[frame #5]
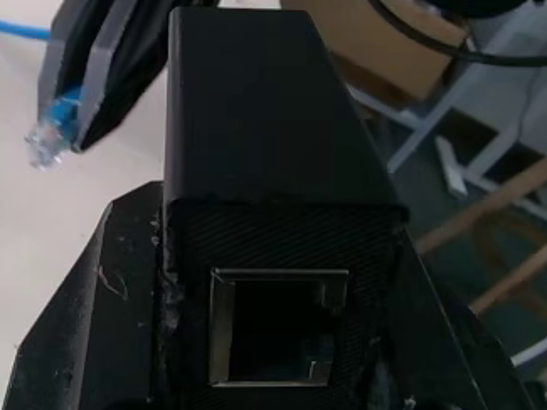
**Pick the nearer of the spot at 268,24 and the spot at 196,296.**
Comparing how far the spot at 268,24 and the spot at 196,296 are from the camera, the nearer is the spot at 196,296.

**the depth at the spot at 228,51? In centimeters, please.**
The range from the camera to the spot at 228,51 is 8.6cm.

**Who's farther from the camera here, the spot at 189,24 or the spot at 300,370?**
Ranking the spot at 189,24 and the spot at 300,370 by depth, the farther comes out as the spot at 189,24.

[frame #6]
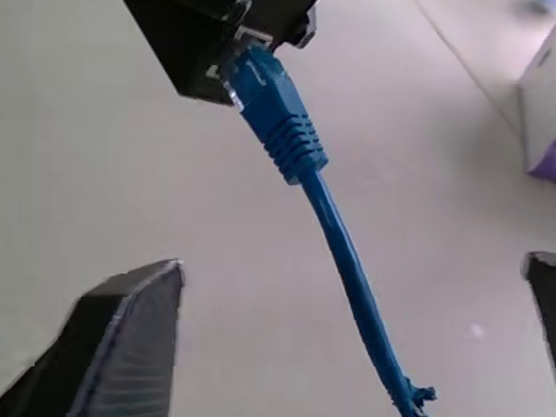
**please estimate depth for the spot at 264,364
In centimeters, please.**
Along the camera's viewing axis, the spot at 264,364 is 22.4cm out.

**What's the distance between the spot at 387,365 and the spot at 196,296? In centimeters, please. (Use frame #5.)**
The Euclidean distance from the spot at 387,365 to the spot at 196,296 measures 1.9cm.

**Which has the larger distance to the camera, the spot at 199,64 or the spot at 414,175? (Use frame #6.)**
Between the spot at 199,64 and the spot at 414,175, the object deeper in the scene is the spot at 414,175.

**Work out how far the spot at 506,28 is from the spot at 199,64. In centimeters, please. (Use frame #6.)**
The straight-line distance between the spot at 506,28 and the spot at 199,64 is 41.2cm.

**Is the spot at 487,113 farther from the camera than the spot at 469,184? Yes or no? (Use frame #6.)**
yes

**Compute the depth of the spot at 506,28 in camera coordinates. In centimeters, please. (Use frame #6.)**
Relative to the camera, the spot at 506,28 sits at a depth of 47.0cm.

